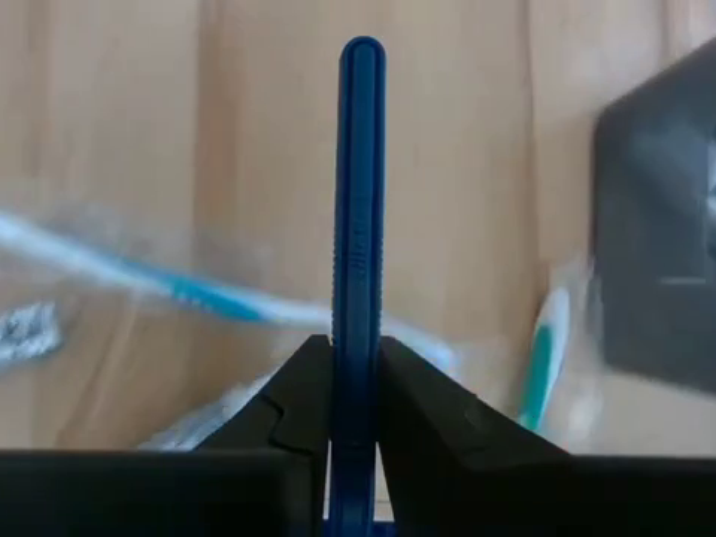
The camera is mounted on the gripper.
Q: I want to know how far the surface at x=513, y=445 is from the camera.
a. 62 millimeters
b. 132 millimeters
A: a
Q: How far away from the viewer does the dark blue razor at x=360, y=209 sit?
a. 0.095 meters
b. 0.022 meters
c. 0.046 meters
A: a
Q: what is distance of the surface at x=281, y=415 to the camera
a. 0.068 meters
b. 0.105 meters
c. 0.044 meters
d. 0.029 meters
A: a
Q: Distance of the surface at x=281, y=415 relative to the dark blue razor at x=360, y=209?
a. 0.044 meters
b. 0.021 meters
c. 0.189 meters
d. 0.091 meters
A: a
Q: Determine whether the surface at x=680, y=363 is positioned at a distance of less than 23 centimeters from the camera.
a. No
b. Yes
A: b
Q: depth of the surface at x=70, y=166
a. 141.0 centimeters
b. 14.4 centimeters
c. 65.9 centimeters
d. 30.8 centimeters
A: b
